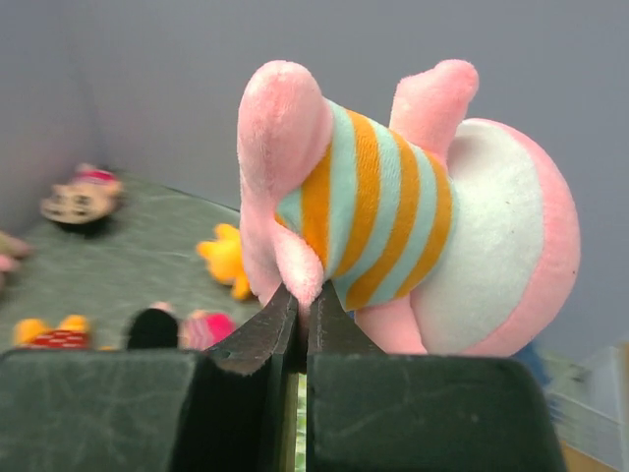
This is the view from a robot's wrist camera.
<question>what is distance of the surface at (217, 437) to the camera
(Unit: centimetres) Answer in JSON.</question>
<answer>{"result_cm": 4.0}</answer>
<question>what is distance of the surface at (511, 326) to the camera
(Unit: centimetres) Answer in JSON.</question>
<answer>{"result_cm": 14.1}</answer>
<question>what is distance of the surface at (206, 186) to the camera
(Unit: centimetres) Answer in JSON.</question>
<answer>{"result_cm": 90.3}</answer>
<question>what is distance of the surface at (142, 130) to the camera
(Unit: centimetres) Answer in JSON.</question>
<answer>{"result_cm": 85.6}</answer>
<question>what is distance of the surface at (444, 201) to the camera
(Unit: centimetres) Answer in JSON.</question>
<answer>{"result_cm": 13.9}</answer>
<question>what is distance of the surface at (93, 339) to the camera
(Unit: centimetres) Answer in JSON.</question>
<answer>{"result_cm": 65.4}</answer>
